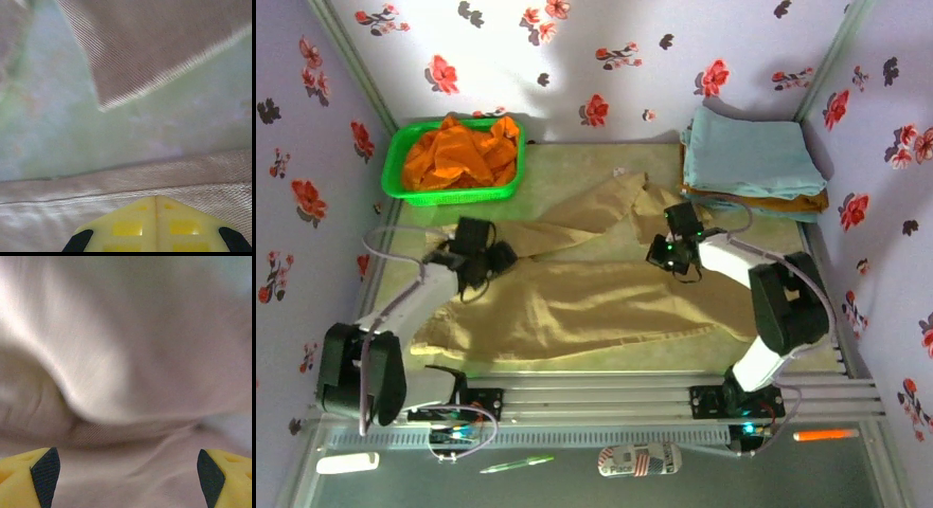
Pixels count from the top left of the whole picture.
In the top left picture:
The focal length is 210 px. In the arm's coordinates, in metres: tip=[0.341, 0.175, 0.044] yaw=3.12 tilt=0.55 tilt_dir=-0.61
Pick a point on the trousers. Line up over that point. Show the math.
Trousers: pixel (245, 173)
Going straight down, the gripper lands at: (177, 184)
Gap right in the picture: about 0.035 m
Gap up in the picture: about 0.011 m
Picture right, in the arm's axes = (cos(yaw), sin(yaw)) = (cos(3.12), sin(3.12)) = (-1.000, 0.022)
Picture up, in the arm's axes = (-sin(yaw), cos(yaw)) = (-0.022, -1.000)
Move = gap right * picture right + gap up * picture up = 0.035 * (-1.000, 0.022) + 0.011 * (-0.022, -1.000) = (-0.035, -0.010) m
New position = tip + move = (0.341, 0.175) + (-0.035, -0.010) = (0.306, 0.165) m
Length of the move = sqrt((-0.035)^2 + (-0.010)^2) = 0.036 m
Lined up before the move (within 0.02 m)? 0.036 >= 0.02, so no
